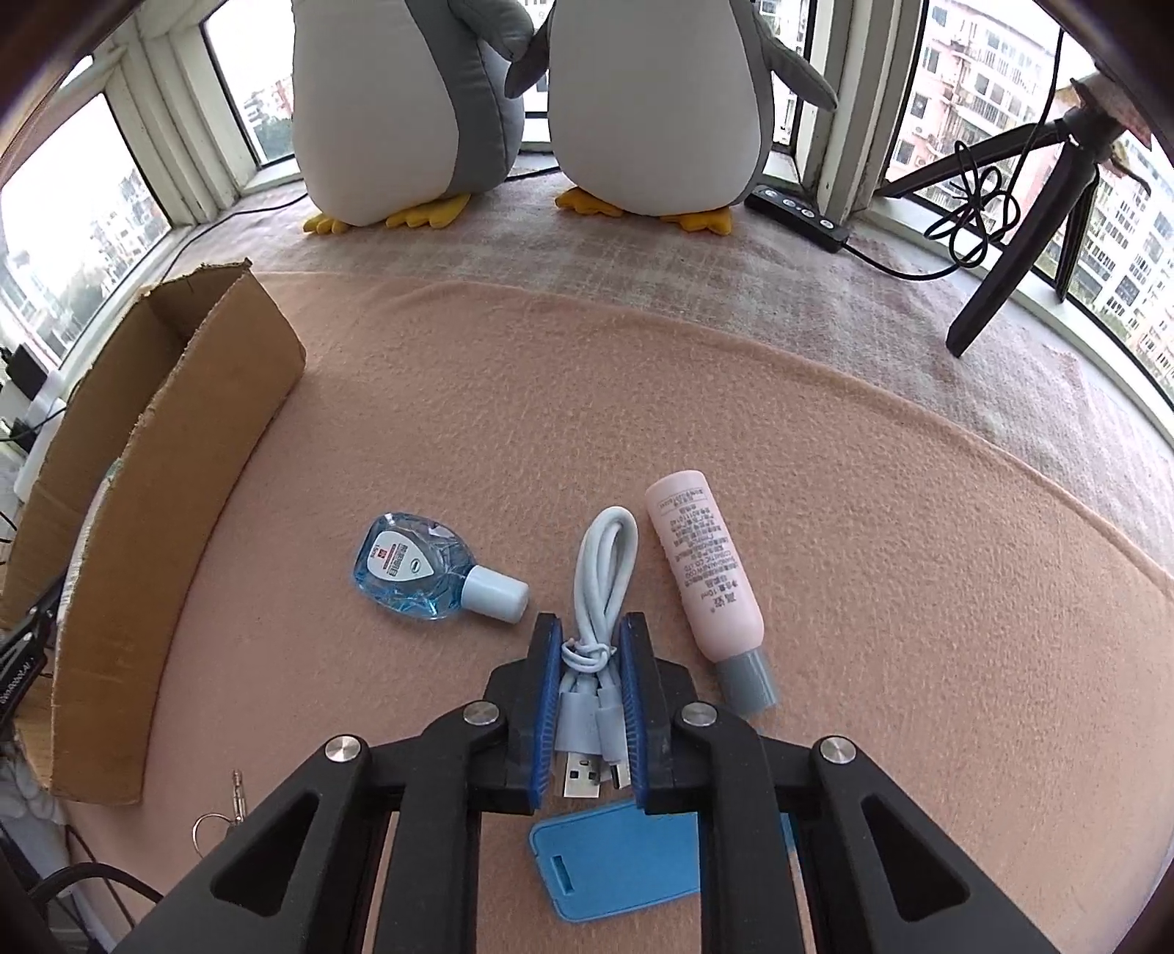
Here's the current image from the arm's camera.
Give me the width of the blue bottle, please. Tell me briefly.
Answer:
Roughly 0.027 m.
